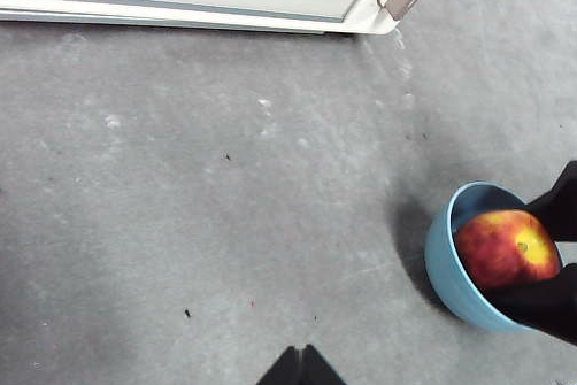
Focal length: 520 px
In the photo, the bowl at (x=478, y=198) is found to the right of the gripper.
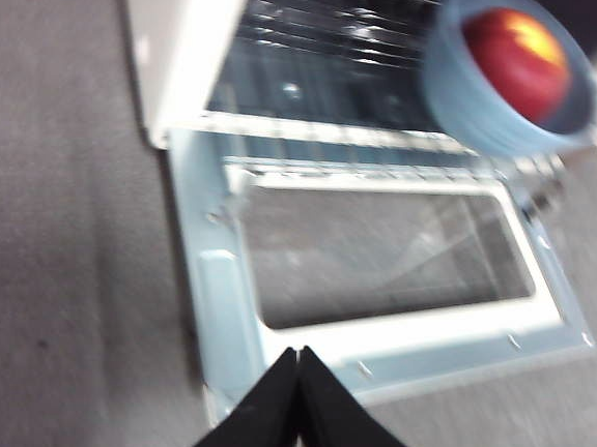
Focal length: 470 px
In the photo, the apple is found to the right of the gripper.
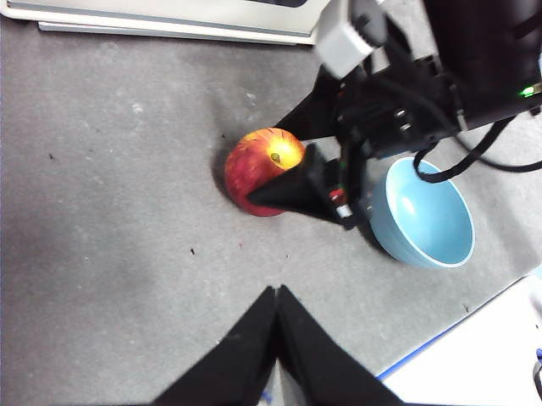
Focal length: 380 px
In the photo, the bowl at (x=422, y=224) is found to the right of the gripper.
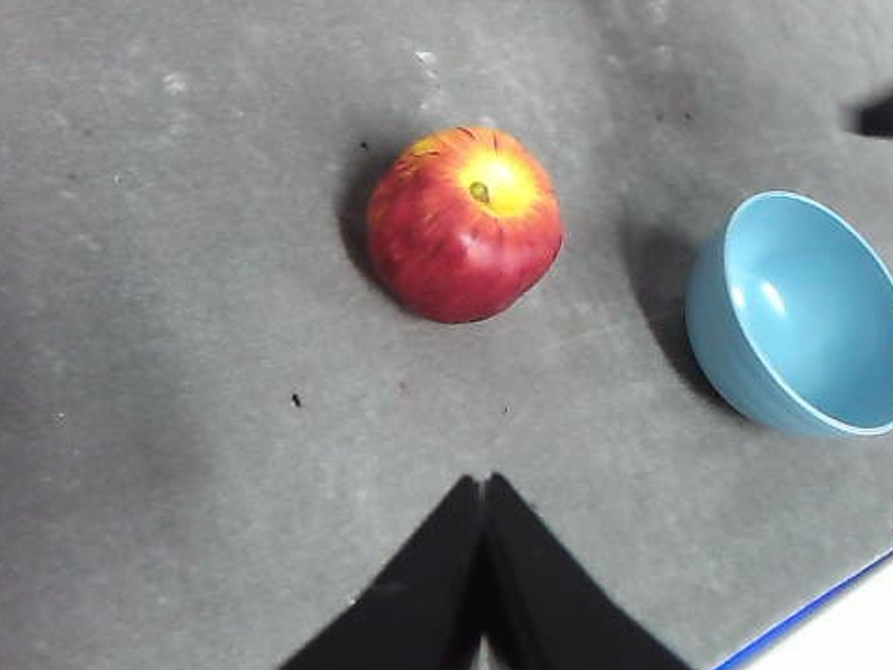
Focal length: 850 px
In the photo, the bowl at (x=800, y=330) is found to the right of the gripper.
